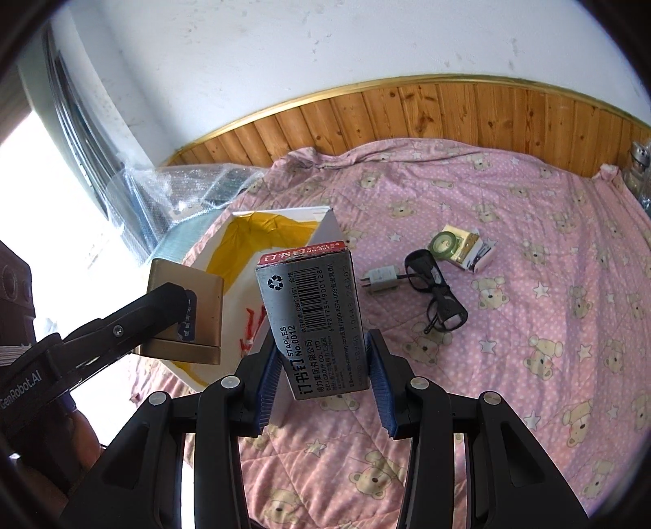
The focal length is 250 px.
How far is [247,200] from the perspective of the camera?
2.215 feet

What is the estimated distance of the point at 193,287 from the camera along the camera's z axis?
125 mm

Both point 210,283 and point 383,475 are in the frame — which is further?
point 383,475

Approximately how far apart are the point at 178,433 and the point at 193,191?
0.937 metres

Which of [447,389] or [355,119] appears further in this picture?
[355,119]

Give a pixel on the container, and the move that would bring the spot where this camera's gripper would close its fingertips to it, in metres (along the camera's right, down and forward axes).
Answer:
[260, 232], offset (-0.124, -0.111, 0.358)

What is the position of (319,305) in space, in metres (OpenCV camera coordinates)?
(-0.001, 0.014, 0.098)

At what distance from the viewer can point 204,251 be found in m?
0.430

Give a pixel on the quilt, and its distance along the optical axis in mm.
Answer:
[508,325], 271 mm

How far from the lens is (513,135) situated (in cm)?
40.9

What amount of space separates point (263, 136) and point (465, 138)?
0.604m

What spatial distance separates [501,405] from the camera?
0.191ft

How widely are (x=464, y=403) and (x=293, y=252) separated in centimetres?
8.6

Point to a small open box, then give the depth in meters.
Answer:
(476,254), 0.340 meters

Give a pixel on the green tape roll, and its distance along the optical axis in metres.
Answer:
(446, 244), 0.356 metres

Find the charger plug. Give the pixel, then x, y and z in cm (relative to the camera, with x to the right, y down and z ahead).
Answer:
[381, 280], at (9.1, 1.7, 37.9)

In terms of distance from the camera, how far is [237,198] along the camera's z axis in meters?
0.690

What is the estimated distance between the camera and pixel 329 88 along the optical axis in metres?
0.529

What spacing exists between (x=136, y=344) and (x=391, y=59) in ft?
2.147

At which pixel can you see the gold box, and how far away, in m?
[187, 309], 0.111 m

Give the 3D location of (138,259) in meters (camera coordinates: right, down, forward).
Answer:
(-0.847, -0.046, 0.939)

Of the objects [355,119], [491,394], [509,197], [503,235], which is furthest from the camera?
[355,119]

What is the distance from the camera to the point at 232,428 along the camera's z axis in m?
0.062
